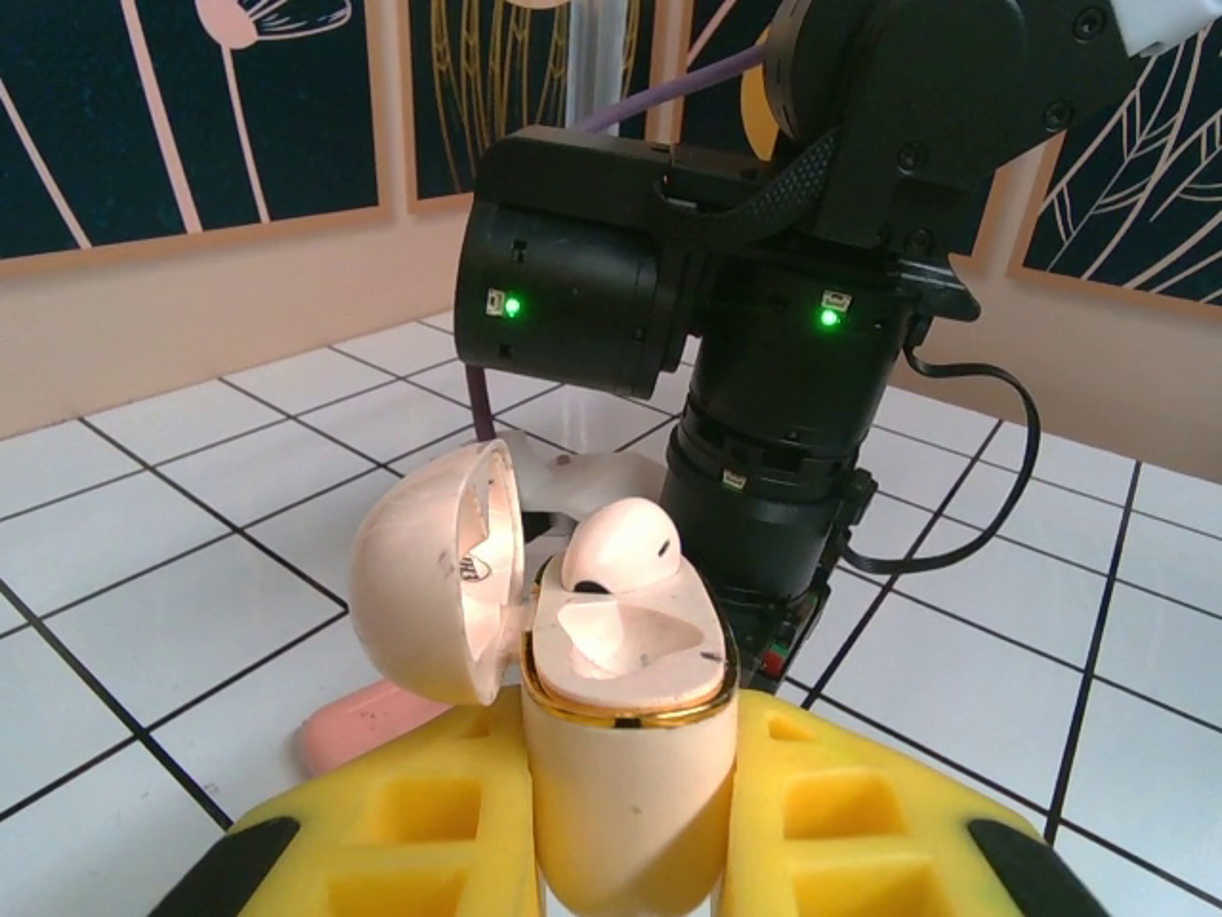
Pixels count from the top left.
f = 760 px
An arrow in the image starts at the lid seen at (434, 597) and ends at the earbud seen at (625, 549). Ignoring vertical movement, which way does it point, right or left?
Right.
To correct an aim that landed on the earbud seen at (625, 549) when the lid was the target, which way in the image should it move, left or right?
Left.
